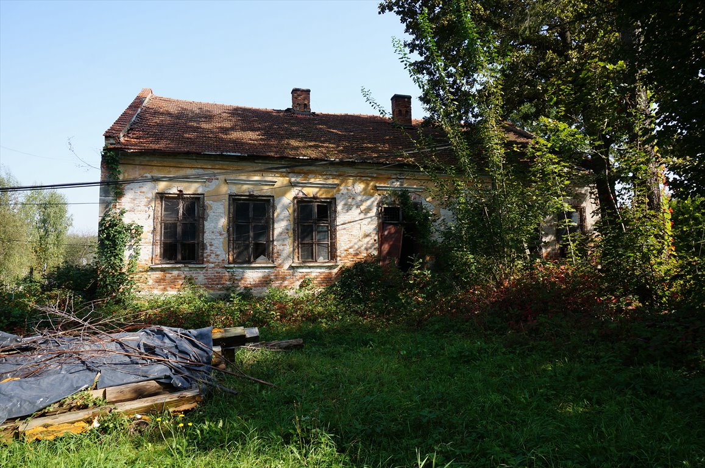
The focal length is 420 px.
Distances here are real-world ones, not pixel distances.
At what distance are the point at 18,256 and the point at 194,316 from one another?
21.6 meters

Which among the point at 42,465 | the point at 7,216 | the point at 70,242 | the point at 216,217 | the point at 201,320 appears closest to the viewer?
the point at 42,465

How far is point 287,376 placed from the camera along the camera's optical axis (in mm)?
5445

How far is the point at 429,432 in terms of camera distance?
150 inches

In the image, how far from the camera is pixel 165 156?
36.9 ft

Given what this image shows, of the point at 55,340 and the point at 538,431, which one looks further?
the point at 55,340

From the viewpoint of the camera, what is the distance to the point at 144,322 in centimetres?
924

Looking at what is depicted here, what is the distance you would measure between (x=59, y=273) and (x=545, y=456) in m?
11.9

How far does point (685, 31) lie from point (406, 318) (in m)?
6.70

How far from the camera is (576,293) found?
7.94m

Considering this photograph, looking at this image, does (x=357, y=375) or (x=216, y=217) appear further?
(x=216, y=217)

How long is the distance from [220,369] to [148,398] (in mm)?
1042

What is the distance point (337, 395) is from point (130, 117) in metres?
11.0

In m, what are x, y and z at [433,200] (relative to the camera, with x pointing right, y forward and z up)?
(2.48, 12.98, 1.04)

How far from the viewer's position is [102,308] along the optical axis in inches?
377

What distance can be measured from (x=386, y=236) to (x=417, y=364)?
22.8 feet

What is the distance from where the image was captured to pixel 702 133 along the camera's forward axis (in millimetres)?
4957

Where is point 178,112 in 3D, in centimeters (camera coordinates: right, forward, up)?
(-569, 1384, 397)

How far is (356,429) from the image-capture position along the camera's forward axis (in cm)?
383

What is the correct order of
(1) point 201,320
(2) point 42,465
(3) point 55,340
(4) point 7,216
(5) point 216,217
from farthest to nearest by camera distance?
(4) point 7,216
(5) point 216,217
(1) point 201,320
(3) point 55,340
(2) point 42,465

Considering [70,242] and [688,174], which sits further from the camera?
[70,242]

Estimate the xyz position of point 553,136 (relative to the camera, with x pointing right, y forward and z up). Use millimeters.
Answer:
(4029, 8492, 1947)

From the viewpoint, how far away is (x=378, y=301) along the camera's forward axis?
10.8 m
